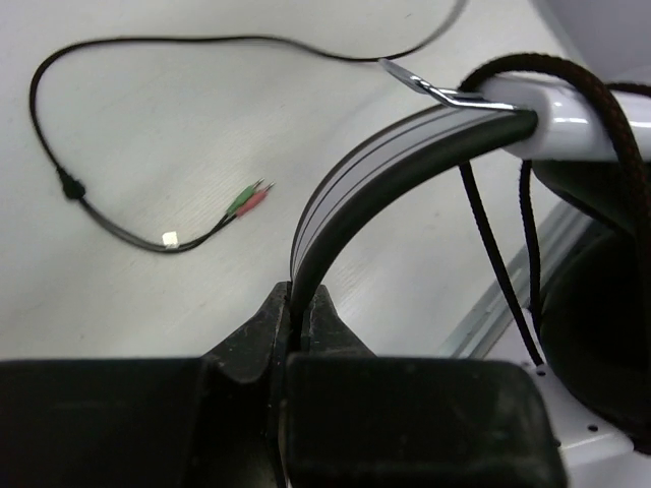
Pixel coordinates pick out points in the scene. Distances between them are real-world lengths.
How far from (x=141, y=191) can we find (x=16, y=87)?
4.87 inches

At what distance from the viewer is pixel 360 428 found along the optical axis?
3.0 centimetres

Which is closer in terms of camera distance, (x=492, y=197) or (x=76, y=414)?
(x=76, y=414)

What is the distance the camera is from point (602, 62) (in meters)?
0.588

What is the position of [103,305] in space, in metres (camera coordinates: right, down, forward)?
(-0.174, 0.047, 0.322)

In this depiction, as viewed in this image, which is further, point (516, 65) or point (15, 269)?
point (15, 269)

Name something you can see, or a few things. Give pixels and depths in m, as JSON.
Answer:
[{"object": "headband", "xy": [387, 153], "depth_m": 0.108}]

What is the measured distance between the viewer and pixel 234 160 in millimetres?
373

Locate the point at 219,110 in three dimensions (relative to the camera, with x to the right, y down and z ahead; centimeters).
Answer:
(-9.2, -12.9, 37.3)

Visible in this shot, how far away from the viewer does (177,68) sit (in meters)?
0.364

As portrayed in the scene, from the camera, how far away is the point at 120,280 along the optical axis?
328 mm

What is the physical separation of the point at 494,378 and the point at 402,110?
45.0 centimetres

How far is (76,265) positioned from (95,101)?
14.1 cm

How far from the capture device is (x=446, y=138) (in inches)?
3.83

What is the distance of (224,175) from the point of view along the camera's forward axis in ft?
1.209

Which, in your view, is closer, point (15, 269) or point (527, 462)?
point (527, 462)

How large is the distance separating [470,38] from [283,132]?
0.942 feet

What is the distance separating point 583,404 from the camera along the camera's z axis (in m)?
0.166
